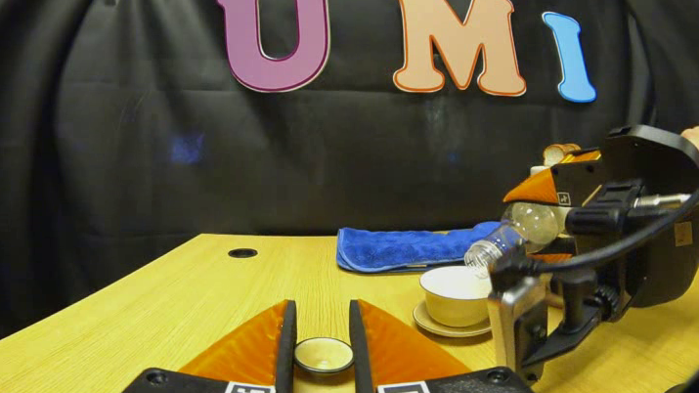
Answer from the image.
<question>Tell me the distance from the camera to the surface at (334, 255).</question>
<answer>~53.5 cm</answer>
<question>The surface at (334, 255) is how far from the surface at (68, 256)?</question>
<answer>~53.7 cm</answer>
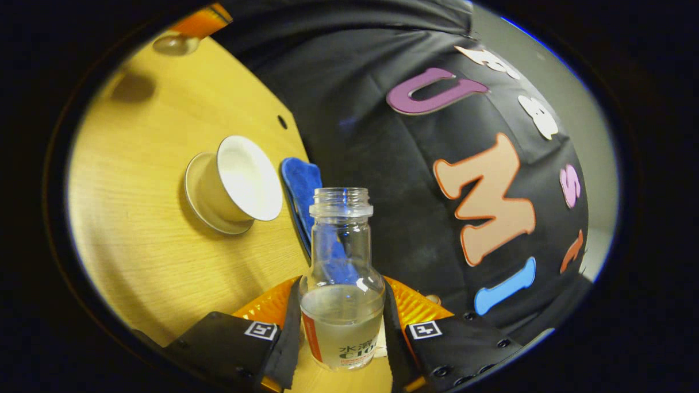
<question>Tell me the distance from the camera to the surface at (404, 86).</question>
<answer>~44.6 cm</answer>
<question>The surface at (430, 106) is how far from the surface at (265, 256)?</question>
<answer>~61.8 cm</answer>
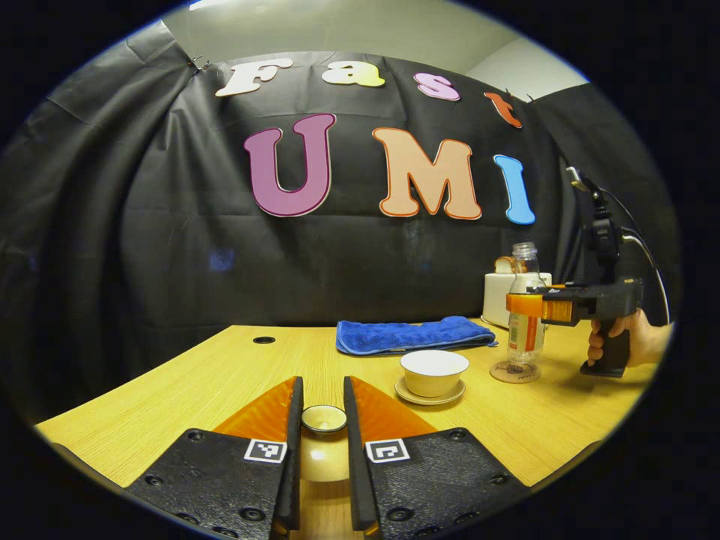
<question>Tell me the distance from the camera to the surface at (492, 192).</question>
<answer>~64.6 cm</answer>
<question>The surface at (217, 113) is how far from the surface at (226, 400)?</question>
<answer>~85.1 cm</answer>
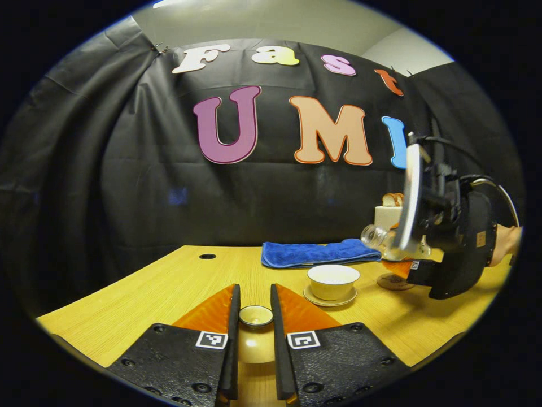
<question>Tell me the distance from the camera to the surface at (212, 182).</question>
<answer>~61.1 cm</answer>
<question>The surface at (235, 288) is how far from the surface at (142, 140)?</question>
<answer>~66.3 cm</answer>
